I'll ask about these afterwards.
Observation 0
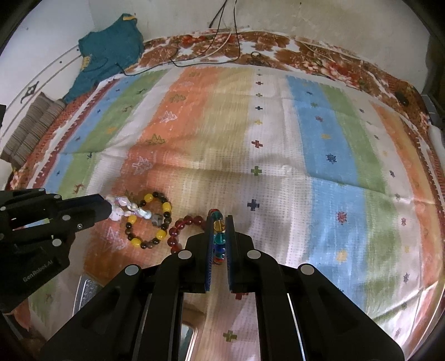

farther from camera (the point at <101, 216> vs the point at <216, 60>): the point at <216, 60>
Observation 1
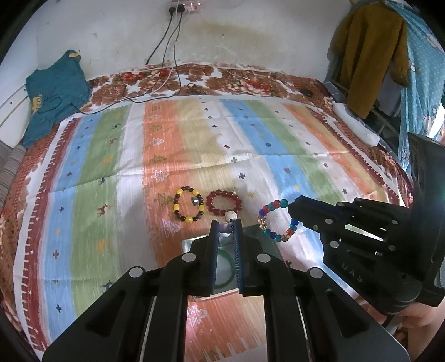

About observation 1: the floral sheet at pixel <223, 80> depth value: 80.0 cm
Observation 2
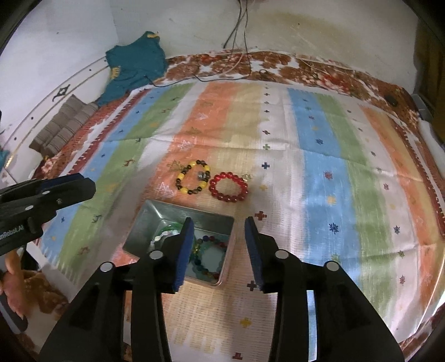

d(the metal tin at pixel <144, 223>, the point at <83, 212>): 21.4 cm
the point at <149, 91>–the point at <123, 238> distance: 67.5 cm
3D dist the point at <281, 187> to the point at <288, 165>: 5.6 cm
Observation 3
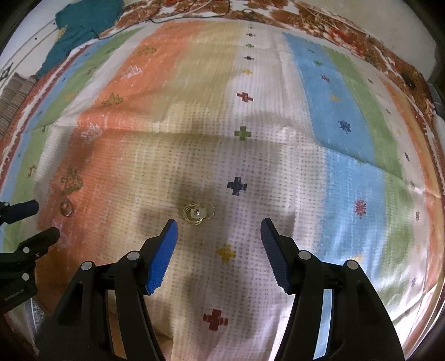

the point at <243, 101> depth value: 18.1 cm
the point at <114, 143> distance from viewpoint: 16.2 cm
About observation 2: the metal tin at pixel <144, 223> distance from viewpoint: 24.1 cm
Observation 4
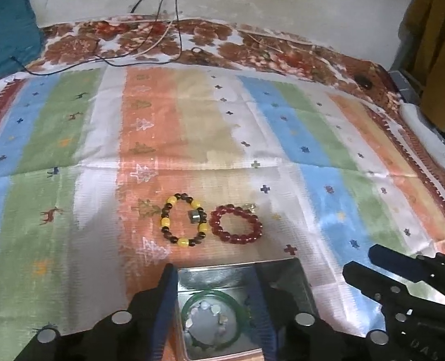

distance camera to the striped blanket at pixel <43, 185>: 31.5 cm
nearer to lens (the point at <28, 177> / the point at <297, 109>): the point at <28, 177>
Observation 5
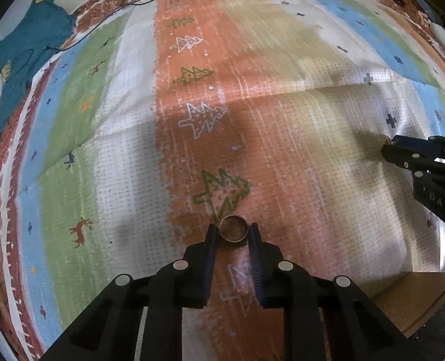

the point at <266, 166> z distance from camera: 13.7 cm
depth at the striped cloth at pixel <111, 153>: 15.1 cm
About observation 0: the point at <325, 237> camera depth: 19.5 cm
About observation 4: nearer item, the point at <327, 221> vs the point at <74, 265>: the point at <74, 265>
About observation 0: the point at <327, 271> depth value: 17.2 cm
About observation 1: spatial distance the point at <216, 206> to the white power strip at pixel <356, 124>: 102.9 cm
